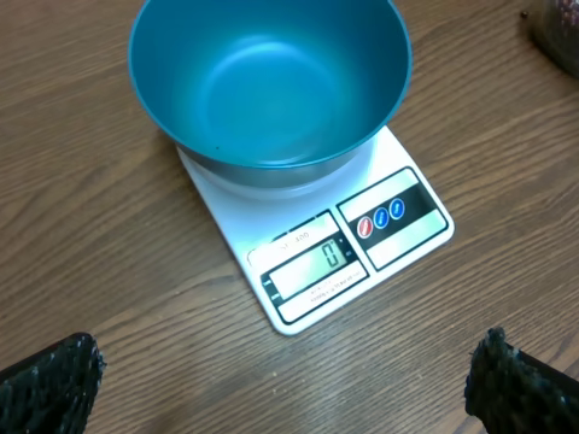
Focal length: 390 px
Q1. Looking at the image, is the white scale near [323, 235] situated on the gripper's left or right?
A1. right

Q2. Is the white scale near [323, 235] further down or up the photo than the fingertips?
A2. up

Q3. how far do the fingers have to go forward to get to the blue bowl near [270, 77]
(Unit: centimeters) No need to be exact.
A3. 24

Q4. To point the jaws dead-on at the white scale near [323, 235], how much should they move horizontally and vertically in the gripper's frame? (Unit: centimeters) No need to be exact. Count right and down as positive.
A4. (2, 6)

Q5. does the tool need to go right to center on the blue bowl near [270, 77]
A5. no

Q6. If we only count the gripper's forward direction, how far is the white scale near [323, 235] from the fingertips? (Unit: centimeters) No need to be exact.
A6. 17

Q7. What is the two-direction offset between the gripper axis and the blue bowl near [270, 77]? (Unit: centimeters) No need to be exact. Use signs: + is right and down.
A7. (-2, -4)

